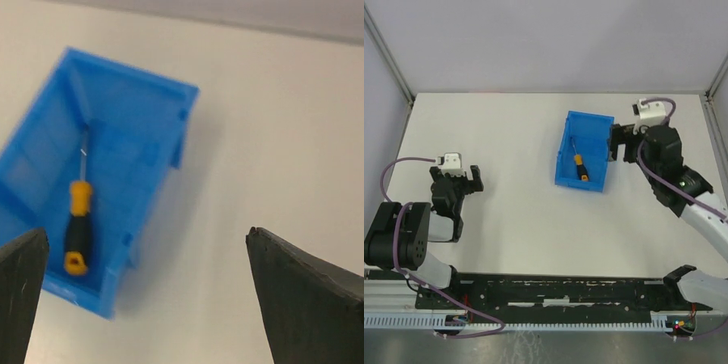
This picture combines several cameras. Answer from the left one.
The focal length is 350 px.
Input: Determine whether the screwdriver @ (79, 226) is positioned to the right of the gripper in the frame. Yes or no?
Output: no
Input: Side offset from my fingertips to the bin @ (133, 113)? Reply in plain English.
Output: Roughly 0.019 meters to the left.
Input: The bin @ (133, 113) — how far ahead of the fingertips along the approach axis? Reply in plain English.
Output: Roughly 0.258 meters.
